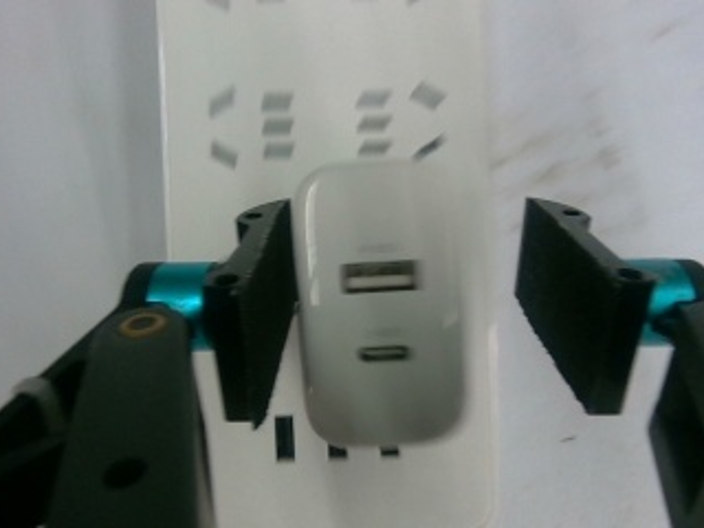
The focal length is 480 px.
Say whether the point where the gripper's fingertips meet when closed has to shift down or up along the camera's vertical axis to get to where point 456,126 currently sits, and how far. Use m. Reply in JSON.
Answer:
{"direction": "up", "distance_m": 0.043}

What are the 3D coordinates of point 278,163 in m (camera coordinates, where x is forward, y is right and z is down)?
(0.127, -0.019, -0.026)

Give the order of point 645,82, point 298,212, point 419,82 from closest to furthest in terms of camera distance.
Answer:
point 298,212 → point 419,82 → point 645,82

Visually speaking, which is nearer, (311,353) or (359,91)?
(311,353)

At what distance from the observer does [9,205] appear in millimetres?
159

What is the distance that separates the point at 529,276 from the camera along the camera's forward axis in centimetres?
10.2

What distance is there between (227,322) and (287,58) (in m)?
0.082

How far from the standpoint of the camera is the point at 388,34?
0.411 ft

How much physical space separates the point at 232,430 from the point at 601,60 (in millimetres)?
161

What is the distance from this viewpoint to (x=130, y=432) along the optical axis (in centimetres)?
5.5

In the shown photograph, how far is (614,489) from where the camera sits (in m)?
0.157

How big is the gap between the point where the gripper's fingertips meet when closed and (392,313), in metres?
0.009

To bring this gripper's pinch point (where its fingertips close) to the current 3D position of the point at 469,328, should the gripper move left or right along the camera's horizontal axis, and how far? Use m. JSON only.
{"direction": "right", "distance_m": 0.019}

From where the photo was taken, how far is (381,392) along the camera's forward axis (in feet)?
0.345

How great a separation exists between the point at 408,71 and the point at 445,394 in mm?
82

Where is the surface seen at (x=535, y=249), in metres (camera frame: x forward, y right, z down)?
(0.099, 0.039, -0.003)

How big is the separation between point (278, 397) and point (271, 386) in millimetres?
42

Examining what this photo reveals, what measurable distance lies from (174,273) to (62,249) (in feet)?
0.316

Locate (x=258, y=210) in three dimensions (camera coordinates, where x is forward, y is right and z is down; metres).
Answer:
(0.101, -0.019, -0.011)

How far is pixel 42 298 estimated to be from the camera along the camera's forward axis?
0.524 feet

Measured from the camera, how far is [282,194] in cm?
12.7

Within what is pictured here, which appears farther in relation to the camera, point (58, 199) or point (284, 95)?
point (58, 199)

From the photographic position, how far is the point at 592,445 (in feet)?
0.514

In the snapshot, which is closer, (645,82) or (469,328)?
(469,328)

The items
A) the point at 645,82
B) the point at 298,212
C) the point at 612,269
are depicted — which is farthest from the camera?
the point at 645,82

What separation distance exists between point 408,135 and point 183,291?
72 mm

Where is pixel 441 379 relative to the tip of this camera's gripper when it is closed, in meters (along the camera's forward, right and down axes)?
(-0.007, 0.007, 0.019)
